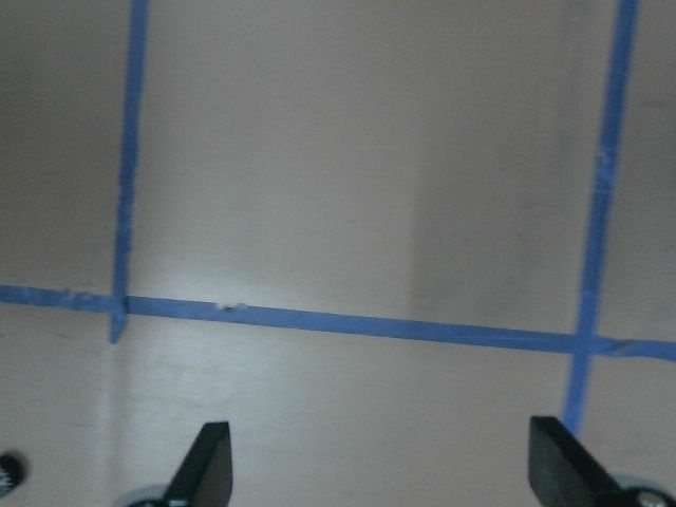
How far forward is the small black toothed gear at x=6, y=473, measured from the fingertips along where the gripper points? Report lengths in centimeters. 11.2 cm along the approach axis.
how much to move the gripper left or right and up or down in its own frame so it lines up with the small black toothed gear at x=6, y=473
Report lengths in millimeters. It's 205 mm to the left and 83 mm down.
